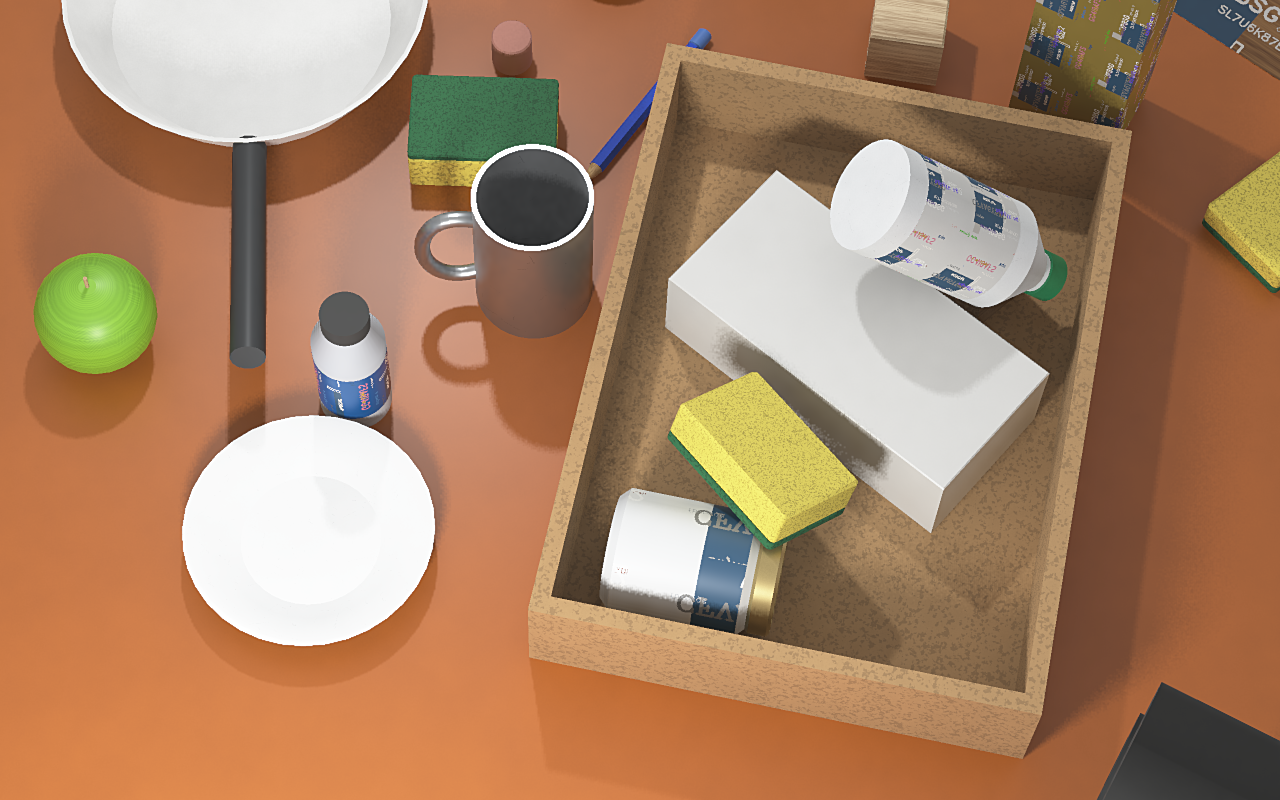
**From where this photo was taken, how far away is the mug @ <524, 214>? Round it.**
Roughly 1.8 m

**distance camera the cylinder @ <511, 47>
Round it.**
Roughly 1.9 m

**What's the distance to point <1078, 42> from the camera position? Round it.**
Roughly 1.8 m

**From this vantage point, how far off is the sponge @ <762, 460>? Round it.**
Roughly 1.7 m

**Estimate the distance from the camera to the cube @ <907, 40>. Round it.**
Roughly 1.9 m

**Depth of point <413, 198> from the viewer? Round it.**
Roughly 1.8 m

**What's the distance from my viewpoint to point <1037, 402>? Round it.**
Roughly 1.8 m

**Tell me how far into the scene point <545, 158> sits, measured from the camera. Round it.**
Roughly 1.7 m

